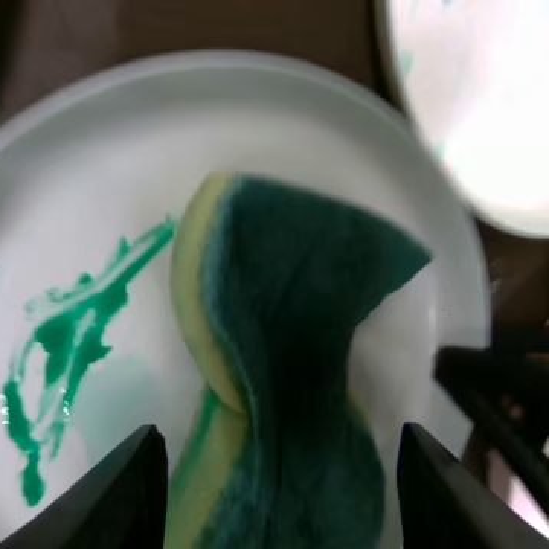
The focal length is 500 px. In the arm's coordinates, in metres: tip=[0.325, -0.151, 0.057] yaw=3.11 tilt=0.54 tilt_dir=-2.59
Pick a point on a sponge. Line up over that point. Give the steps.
Sponge: at (290, 261)
Spot straight below the gripper: (209, 377)
Gap right in the picture ≈ 0.019 m
Gap up in the picture ≈ 0.032 m
Picture right, in the arm's axes = (cos(yaw), sin(yaw)) = (cos(3.11), sin(3.11)) = (-1.000, 0.032)
Picture up, in the arm's axes = (-sin(yaw), cos(yaw)) = (-0.032, -1.000)
Move = gap right × picture right + gap up × picture up = 0.019 × (-1.000, 0.032) + 0.032 × (-0.032, -1.000) = (-0.020, -0.031) m
New position = tip + move = (0.325, -0.151) + (-0.020, -0.031) = (0.305, -0.182) m
Length of the move = √((-0.020)² + (-0.031)²) = 0.037 m
Lined up to begin with (within 0.02 m)? 0.037 ≥ 0.02, so no
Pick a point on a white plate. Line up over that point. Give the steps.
White plate: at (93, 168)
Spot straight below the gripper: (209, 377)
Gap right in the picture ≈ -0.025 m
Gap up in the picture ≈ 0.054 m
Picture right, in the arm's axes = (cos(yaw), sin(yaw)) = (cos(3.11), sin(3.11)) = (-1.000, 0.032)
Picture up, in the arm's axes = (-sin(yaw), cos(yaw)) = (-0.032, -1.000)
Move = gap right × picture right + gap up × picture up = -0.025 × (-1.000, 0.032) + 0.054 × (-0.032, -1.000) = (0.023, -0.055) m
New position = tip + move = (0.325, -0.151) + (0.023, -0.055) = (0.348, -0.206) m
Length of the move = √(0.023² + (-0.055)²) = 0.060 m
Lined up to begin with (within 0.02 m)? 0.060 ≥ 0.02, so no
